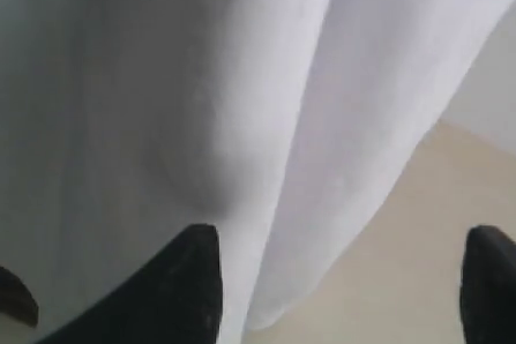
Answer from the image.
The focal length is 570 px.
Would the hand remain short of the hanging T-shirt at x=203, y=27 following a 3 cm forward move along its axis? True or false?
False.

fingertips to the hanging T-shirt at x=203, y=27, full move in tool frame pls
You'd move 0.028 m left, 0.046 m up and 0.017 m forward.

